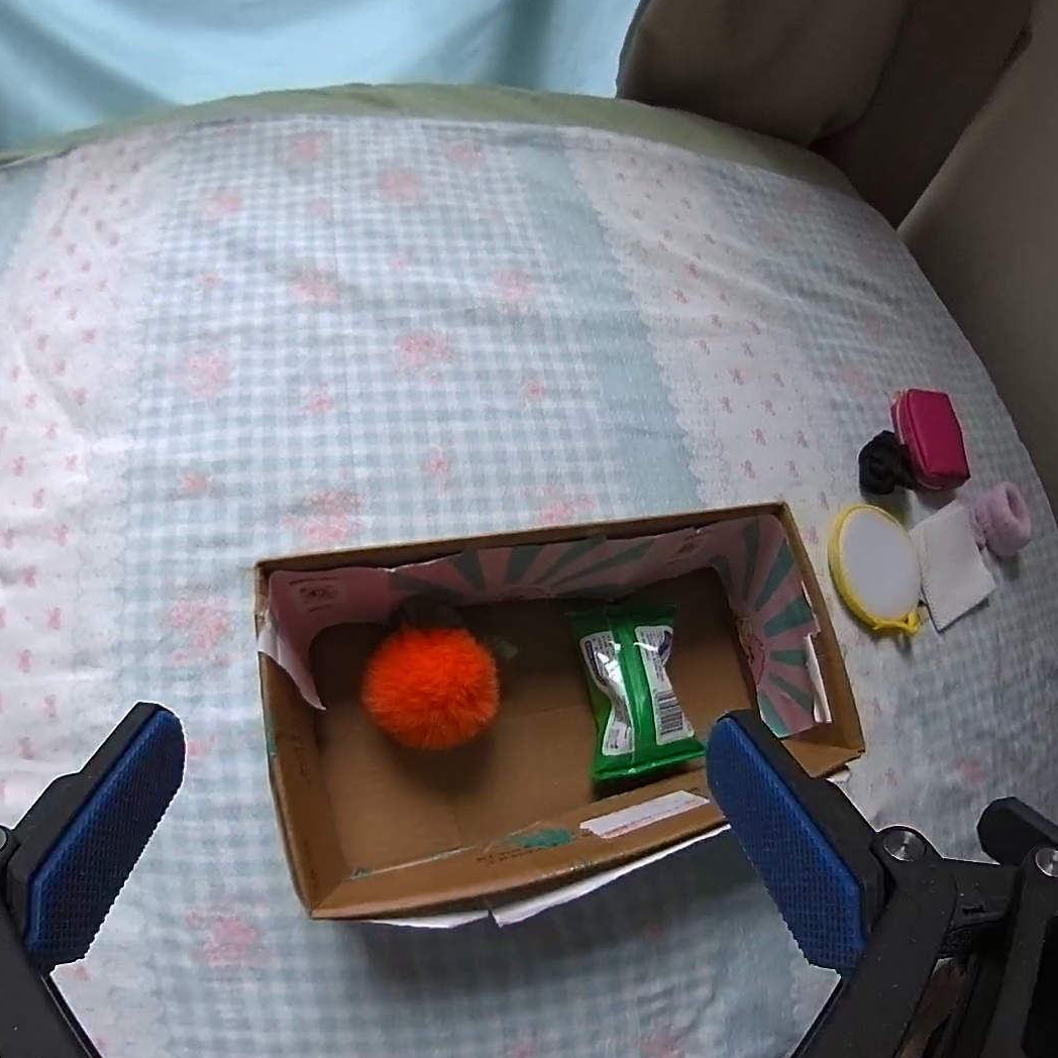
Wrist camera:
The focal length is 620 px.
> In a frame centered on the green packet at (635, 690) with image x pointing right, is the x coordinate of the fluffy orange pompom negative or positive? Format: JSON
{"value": "negative"}
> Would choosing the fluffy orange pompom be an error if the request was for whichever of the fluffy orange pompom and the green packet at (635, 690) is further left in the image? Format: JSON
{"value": "no"}
